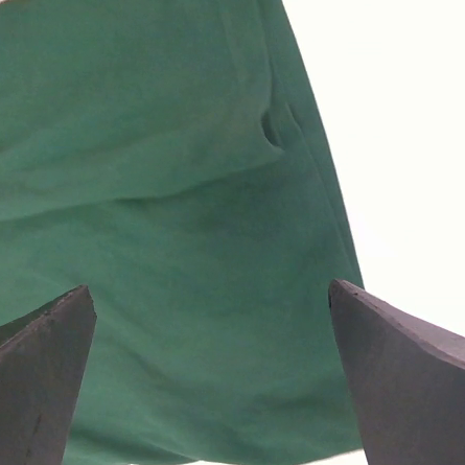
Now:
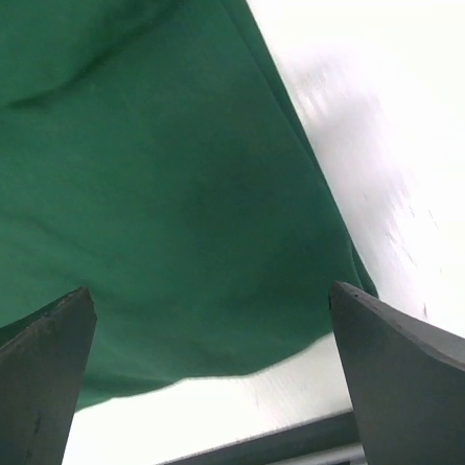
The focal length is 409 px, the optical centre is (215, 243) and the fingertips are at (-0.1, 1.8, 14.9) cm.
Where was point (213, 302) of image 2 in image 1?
[254, 398]
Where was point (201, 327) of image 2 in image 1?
[240, 419]
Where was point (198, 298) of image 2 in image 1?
[243, 393]
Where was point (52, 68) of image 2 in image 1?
[163, 182]
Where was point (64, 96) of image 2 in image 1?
[164, 202]
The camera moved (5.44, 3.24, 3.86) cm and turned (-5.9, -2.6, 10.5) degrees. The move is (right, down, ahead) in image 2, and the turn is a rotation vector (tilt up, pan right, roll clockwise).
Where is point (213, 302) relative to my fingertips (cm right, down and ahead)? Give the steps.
Same point in image 1: (254, 398)
Lens distortion: small
With the camera's turn undone = (254, 398) rotated by (5.9, 2.6, -10.5) degrees = (294, 342)
Disparity in x = 294 - 213 = 81 px
Pixels from centre = 294 - 215 = 79 px
Depth = (focal length * move right - pixels from centre * move ahead) / disparity = (409 * 5.44 - 79 * 3.86) / 81 = (2224.96 - 304.94) / 81 = 1920.02 / 81 = 23.7 cm
Right of the camera = (x - centre x) * depth / focal length = (213 - 215) * 23.7 / 409 = -0.1 cm
Down from the camera = (y - centre y) * depth / focal length = (302 - 243) * 23.7 / 409 = 3.4 cm
Offset = (right, down, depth) - fingertips = (-0.1, 3.4, 23.7) - (-0.1, 1.8, 14.9) = (0.0, 1.6, 8.8) cm
Between the fingers? no
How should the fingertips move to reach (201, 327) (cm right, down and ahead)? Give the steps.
Same point in image 1: (240, 419)
Lens distortion: small
With the camera's turn undone = (240, 419) rotated by (5.9, 2.6, -10.5) degrees = (284, 363)
Disparity in x = 284 - 201 = 83 px
Pixels from centre = 284 - 215 = 69 px
Depth = (focal length * move right - pixels from centre * move ahead) / disparity = (409 * 5.44 - 69 * 3.86) / 83 = (2224.96 - 266.34) / 83 = 1958.62 / 83 = 23.6 cm
Right of the camera = (x - centre x) * depth / focal length = (201 - 215) * 23.6 / 409 = -0.8 cm
Down from the camera = (y - centre y) * depth / focal length = (327 - 243) * 23.6 / 409 = 4.8 cm
Offset = (right, down, depth) - fingertips = (-0.8, 4.8, 23.6) - (-0.1, 1.8, 14.9) = (-0.7, 3.0, 8.7) cm
Between the fingers? no
